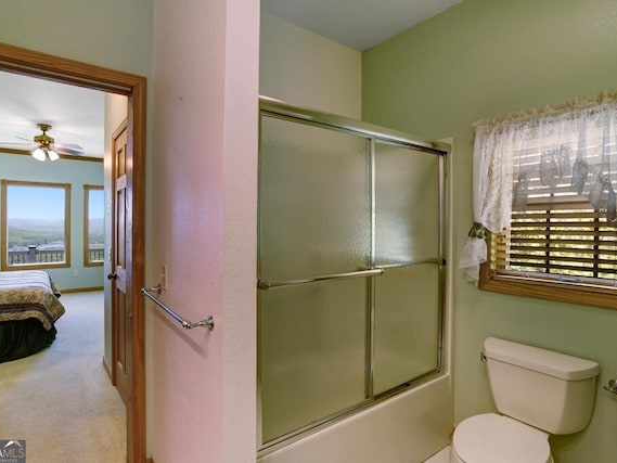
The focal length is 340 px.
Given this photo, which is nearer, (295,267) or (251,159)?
(251,159)

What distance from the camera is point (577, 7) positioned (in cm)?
163

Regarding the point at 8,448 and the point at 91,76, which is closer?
the point at 91,76

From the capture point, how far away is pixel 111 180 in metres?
2.82

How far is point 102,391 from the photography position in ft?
8.73

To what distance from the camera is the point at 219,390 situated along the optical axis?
1.05 metres

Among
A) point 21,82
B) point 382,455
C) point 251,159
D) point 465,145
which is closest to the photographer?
point 251,159

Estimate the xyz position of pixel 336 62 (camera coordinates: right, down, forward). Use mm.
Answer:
(209, -1259, 2516)

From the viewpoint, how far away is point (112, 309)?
278 cm

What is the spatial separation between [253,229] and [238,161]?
218 millimetres

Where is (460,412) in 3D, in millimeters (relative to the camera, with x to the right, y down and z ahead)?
(959, 1146, 2147)

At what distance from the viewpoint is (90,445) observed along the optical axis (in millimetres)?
2036

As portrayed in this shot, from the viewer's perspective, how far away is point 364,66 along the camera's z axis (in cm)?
263

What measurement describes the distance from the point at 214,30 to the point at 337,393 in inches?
64.6

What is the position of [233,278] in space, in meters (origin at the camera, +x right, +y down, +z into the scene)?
(-0.23, 0.14, 1.04)

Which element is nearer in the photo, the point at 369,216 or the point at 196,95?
the point at 196,95

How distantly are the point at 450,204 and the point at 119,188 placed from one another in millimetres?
2299

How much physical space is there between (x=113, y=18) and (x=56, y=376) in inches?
115

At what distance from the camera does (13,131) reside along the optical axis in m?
4.64

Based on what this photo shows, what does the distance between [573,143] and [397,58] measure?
1.27m

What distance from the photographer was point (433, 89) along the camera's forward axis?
221 cm

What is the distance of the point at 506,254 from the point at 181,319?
1767 mm

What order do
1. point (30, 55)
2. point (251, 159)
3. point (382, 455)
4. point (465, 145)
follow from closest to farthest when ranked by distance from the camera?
point (251, 159) → point (30, 55) → point (382, 455) → point (465, 145)
